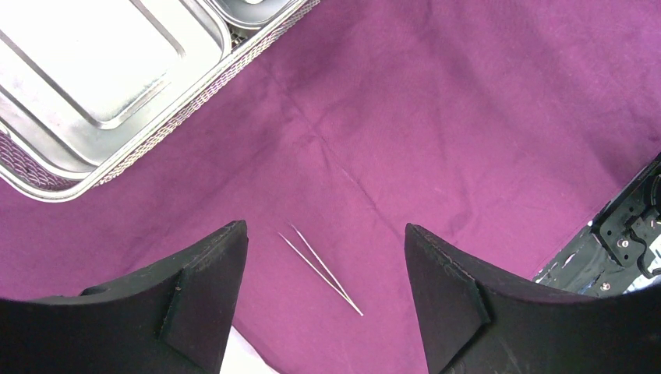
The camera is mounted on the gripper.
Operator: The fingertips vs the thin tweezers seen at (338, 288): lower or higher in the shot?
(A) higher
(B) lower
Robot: A
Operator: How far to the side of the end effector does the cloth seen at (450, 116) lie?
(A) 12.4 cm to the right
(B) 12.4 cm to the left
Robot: A
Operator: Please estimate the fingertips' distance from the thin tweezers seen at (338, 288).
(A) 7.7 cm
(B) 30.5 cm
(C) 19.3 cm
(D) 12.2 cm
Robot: C
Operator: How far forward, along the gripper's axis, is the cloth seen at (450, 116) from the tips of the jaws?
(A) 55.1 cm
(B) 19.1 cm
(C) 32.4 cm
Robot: B
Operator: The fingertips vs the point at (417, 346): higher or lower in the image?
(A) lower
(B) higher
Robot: B
